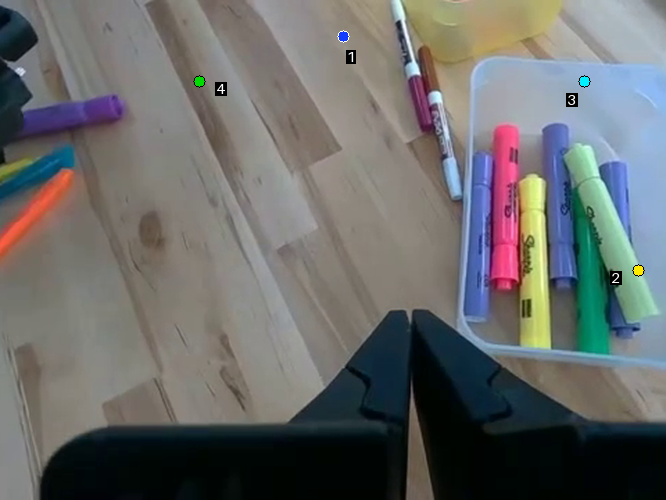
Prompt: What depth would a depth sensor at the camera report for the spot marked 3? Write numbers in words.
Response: Twenty-eight centimetres.

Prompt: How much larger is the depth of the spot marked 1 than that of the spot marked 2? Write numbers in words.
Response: Thirteen centimetres.

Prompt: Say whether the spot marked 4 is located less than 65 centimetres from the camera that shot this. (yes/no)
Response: Yes.

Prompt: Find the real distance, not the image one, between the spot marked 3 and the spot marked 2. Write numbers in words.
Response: Thirteen centimetres.

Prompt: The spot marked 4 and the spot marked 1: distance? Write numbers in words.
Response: Thirteen centimetres.

